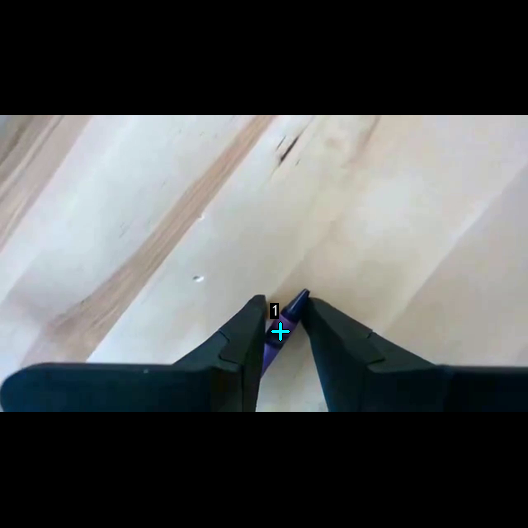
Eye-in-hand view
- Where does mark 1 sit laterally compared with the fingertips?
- left 0.2 inches
